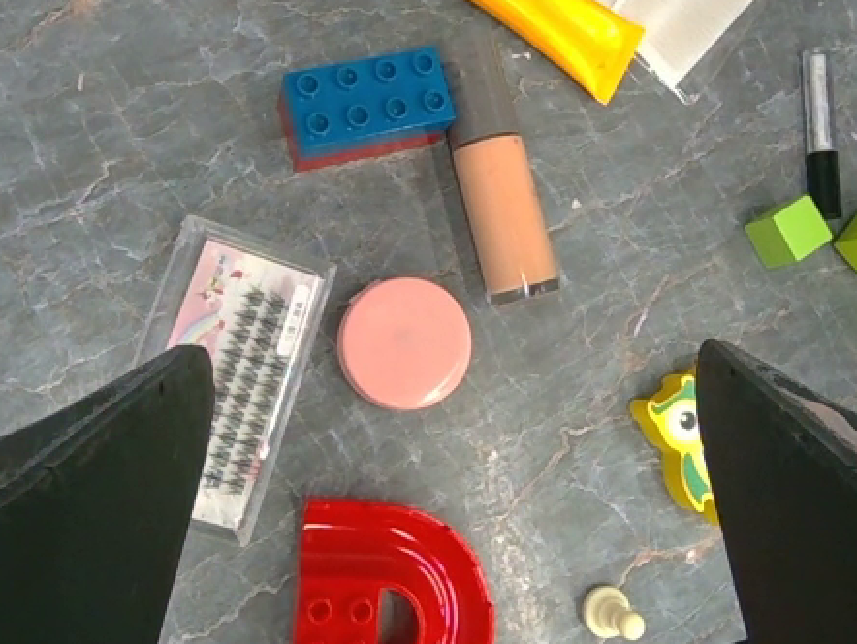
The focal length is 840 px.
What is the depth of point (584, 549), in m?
0.369
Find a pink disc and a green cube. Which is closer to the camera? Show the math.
Pink disc: at (404, 326), depth ≈ 34.6 cm
Green cube: at (788, 233), depth ≈ 39.4 cm
Compare the depths: 34.6 < 39.4
Answer: pink disc
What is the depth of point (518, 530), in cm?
36.2
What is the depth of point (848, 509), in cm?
9.2
